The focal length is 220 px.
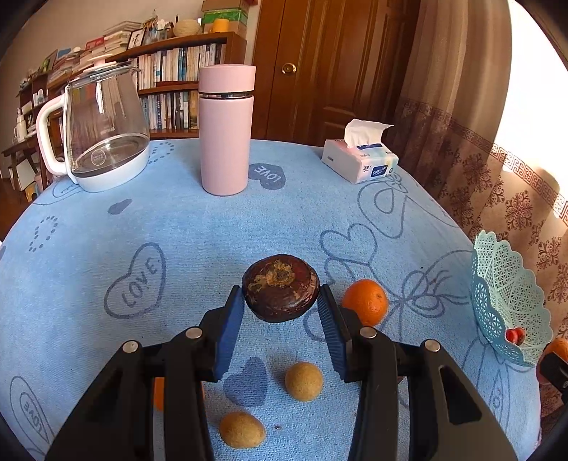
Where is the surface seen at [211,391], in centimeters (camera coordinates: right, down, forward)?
(-4.8, 10.7, 11.1)

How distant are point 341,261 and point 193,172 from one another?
0.241 meters

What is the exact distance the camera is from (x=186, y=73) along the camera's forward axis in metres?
0.818

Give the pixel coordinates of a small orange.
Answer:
(366,301)

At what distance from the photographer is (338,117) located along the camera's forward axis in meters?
1.079

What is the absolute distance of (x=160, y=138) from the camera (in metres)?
0.974

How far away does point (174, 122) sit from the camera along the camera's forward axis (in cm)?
99.0

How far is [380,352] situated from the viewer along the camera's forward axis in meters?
0.062

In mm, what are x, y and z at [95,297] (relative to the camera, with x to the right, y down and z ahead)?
(-166, 59, 134)

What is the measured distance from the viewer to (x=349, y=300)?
15.8 cm

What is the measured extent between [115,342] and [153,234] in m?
0.118

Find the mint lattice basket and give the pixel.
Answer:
[506,302]

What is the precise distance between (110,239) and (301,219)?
0.219 m

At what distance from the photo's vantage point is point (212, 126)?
0.213 meters

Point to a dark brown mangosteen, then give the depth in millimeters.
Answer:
(280,287), 108 millimeters

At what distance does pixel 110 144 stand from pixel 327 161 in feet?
1.193

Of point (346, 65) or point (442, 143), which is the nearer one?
point (442, 143)

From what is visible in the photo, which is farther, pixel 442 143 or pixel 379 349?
pixel 442 143

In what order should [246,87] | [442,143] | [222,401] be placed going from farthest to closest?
[442,143]
[246,87]
[222,401]

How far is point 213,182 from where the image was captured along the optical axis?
26.1 cm
